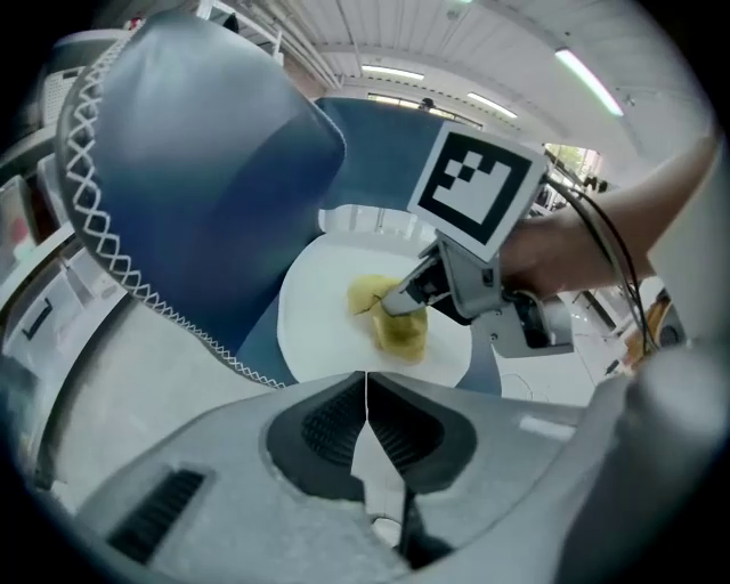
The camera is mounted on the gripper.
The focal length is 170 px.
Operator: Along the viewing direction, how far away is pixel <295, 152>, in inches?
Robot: 9.3 inches or so.
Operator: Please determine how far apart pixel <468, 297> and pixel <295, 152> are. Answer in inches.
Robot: Roughly 13.0 inches in a straight line.
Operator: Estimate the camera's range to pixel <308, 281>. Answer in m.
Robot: 0.274 metres.
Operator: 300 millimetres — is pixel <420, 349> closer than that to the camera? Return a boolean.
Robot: True
